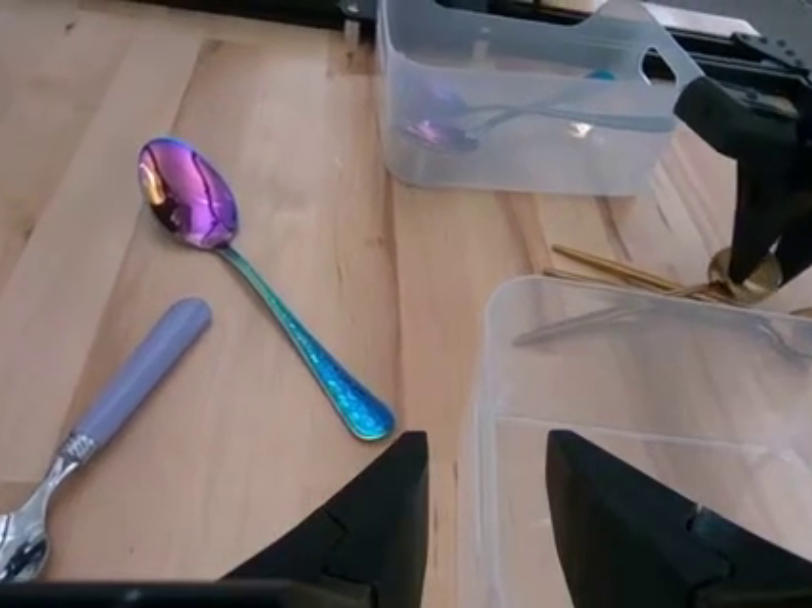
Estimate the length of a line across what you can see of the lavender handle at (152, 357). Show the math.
Actual size: about 7.9 cm
Edges: (86, 435), (202, 301)
Apparent size = sqrt((202 - 86)^2 + (435 - 301)^2) = 177 px
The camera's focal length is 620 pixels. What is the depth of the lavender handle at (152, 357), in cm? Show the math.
Depth = focal length * actual size / apparent size = 620 * 7.9 / 177 = 27.7 cm
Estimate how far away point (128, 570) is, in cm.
21.3
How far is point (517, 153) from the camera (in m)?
0.386
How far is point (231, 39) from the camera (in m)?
0.468
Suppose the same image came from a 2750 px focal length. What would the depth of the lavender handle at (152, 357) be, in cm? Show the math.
Depth = focal length * actual size / apparent size = 2750 * 7.9 / 177 = 122.7 cm
